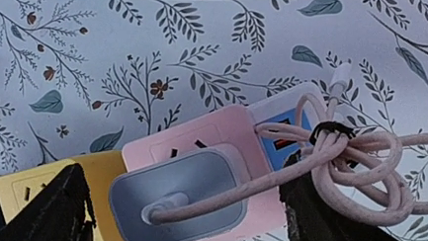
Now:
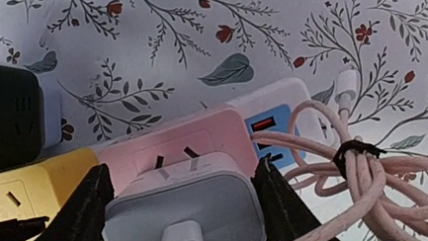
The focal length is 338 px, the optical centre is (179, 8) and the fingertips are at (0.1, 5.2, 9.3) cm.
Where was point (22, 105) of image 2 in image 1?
out of view
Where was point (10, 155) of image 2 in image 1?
out of view
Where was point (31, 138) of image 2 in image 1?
out of view
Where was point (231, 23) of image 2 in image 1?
[54, 65]
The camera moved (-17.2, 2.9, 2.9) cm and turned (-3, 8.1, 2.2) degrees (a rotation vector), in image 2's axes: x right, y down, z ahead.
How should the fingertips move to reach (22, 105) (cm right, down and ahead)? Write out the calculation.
In image 1: out of view, so can't triangulate
Estimated depth ~ 17.0 cm
Right of the camera ~ -8.8 cm
Down from the camera ~ 5.4 cm
Offset = (right, down, depth) - fingertips = (-8.8, 5.4, 17.0) - (0.1, 5.2, 9.3) = (-8.9, 0.2, 7.7) cm
Between the fingers? no
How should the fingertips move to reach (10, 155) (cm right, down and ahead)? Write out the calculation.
In image 1: out of view, so can't triangulate
Estimated depth ~ 14.9 cm
Right of the camera ~ -8.8 cm
Down from the camera ~ 7.7 cm
Offset = (right, down, depth) - fingertips = (-8.8, 7.7, 14.9) - (0.1, 5.2, 9.3) = (-8.9, 2.5, 5.6) cm
Between the fingers? no
